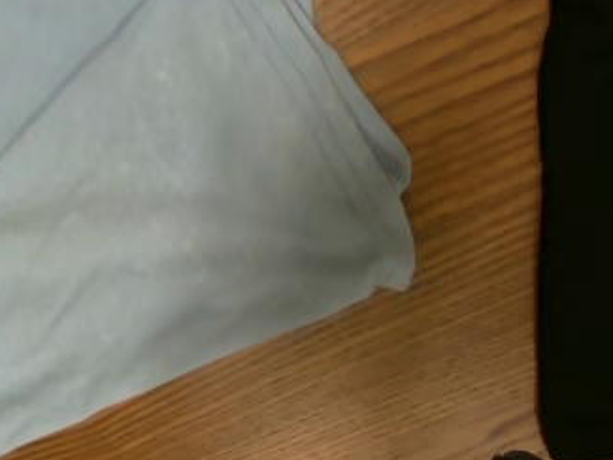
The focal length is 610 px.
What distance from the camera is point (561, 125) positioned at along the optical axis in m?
0.244

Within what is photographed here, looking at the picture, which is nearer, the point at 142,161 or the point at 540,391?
the point at 142,161

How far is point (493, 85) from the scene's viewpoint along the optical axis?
0.799 feet

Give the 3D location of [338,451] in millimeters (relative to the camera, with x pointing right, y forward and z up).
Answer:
(14, 276, -99)

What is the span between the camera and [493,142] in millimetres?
248

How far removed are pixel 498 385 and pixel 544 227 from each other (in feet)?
0.225

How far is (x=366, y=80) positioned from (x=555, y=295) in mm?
112

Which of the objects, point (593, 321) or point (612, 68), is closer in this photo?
point (612, 68)

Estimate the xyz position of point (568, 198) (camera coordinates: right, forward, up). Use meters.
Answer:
(0.096, 0.251, 0.011)

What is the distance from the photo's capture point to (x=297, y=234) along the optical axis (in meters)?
0.250

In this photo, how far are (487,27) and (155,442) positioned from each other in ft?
0.726

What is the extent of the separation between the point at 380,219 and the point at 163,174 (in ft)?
0.291

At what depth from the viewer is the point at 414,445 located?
0.905 feet

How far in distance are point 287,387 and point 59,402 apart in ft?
0.349

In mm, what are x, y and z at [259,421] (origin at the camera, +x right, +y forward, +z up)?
(-22, 273, -86)

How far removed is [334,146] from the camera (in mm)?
245

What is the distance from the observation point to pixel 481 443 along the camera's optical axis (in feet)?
0.904

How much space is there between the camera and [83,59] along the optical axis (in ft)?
0.780

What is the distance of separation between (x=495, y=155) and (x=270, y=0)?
0.338 ft

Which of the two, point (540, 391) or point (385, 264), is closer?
point (385, 264)

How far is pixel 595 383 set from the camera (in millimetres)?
266
